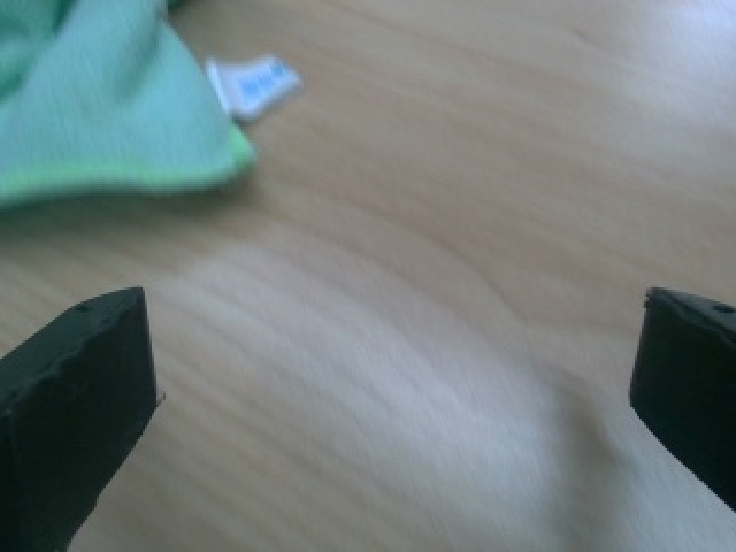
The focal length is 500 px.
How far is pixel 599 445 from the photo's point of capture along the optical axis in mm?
109

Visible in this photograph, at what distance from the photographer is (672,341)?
78 mm

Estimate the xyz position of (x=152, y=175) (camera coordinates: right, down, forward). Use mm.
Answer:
(-59, -27, 135)

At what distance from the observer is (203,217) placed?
5.58 inches

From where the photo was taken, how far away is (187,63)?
0.495 ft

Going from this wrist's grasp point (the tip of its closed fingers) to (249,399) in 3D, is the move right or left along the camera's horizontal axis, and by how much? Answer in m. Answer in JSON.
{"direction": "left", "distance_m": 0.032}

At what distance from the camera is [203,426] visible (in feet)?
0.372

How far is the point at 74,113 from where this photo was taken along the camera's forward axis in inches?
5.32

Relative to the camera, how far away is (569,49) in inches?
6.66

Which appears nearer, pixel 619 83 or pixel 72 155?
pixel 72 155

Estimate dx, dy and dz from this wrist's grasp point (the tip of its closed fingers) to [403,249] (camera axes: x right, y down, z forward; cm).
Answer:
(0.5, -1.3, 2.1)

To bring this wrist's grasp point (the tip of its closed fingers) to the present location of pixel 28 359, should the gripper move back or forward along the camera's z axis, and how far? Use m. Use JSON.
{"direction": "back", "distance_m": 0.053}

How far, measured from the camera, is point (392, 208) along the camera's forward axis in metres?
0.141

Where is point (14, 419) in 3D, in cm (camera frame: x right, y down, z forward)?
(-3.9, 1.6, 5.3)

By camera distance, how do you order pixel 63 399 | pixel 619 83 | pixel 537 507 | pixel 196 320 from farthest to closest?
pixel 619 83 > pixel 196 320 > pixel 537 507 > pixel 63 399

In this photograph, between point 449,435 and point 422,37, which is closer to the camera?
point 449,435

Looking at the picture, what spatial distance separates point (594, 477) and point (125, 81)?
0.159 m

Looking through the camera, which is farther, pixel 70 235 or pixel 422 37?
pixel 422 37

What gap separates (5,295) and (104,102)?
6.0 centimetres

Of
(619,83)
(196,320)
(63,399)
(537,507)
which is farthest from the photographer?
(619,83)

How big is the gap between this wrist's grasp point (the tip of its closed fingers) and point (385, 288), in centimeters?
1.6

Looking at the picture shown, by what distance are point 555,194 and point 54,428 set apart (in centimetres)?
12.8

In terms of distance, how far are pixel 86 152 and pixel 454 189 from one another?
10.3 centimetres

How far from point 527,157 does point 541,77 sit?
0.035 meters

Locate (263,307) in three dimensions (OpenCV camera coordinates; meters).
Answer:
(-0.027, 0.008, 0.127)

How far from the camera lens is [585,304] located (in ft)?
0.409

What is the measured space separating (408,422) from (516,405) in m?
0.025
